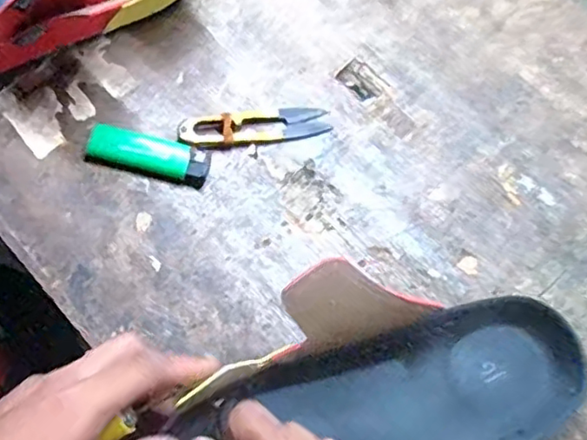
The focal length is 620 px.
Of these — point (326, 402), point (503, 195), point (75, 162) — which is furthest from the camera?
point (503, 195)

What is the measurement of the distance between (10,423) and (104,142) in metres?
0.189

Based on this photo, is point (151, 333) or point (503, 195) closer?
point (151, 333)

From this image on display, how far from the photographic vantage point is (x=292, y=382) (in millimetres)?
351

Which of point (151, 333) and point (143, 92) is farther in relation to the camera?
point (143, 92)

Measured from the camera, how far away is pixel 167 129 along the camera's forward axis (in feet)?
1.347

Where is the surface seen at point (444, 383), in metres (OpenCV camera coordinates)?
(0.082, 0.093, 0.365)

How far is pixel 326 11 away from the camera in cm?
46.3

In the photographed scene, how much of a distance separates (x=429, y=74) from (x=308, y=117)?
95 millimetres

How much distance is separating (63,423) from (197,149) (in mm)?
195

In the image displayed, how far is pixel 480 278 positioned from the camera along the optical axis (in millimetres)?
409

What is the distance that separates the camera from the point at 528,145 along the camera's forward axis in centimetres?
45.0

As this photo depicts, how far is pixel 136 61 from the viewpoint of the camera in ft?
1.402

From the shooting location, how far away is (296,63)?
1.453 feet

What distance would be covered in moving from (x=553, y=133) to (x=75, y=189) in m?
0.325

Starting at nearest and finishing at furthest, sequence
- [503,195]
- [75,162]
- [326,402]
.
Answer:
1. [326,402]
2. [75,162]
3. [503,195]

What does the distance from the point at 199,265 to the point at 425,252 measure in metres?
0.145

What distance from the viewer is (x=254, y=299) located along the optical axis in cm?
37.8

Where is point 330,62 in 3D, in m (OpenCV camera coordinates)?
(0.022, -0.110, 0.448)

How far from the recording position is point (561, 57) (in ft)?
1.581

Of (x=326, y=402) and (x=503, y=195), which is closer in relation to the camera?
(x=326, y=402)

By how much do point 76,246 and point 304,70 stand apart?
0.199 m

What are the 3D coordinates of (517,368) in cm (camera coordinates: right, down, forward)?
(12.3, 8.5, 37.1)
